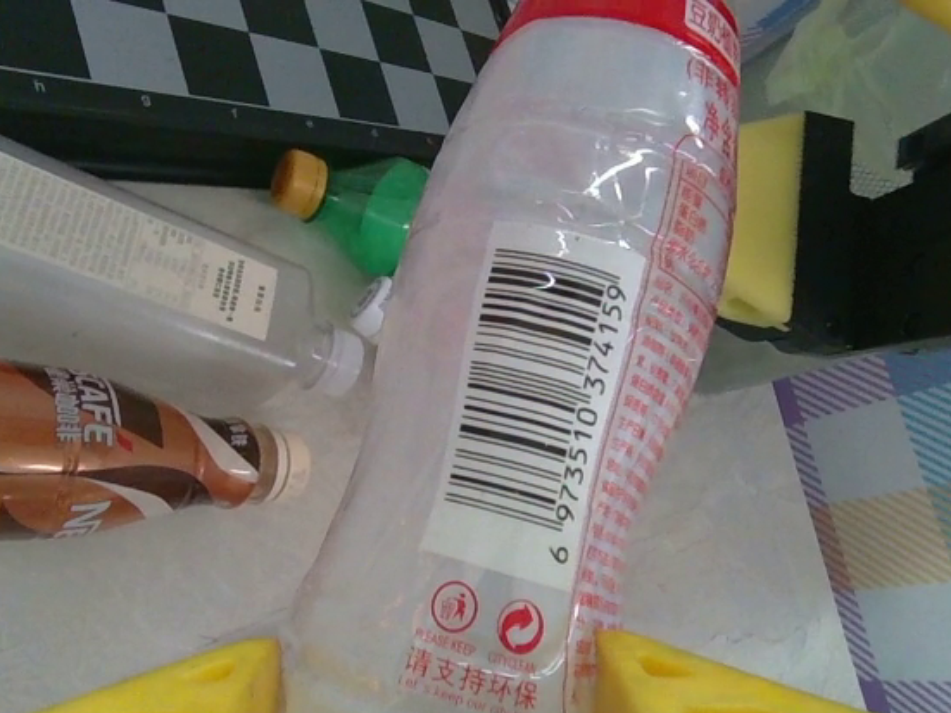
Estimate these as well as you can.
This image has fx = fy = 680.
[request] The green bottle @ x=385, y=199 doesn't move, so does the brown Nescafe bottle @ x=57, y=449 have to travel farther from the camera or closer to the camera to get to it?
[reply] farther
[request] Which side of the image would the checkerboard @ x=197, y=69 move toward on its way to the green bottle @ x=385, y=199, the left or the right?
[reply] right
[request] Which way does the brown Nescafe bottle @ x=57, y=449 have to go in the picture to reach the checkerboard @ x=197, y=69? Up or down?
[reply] up
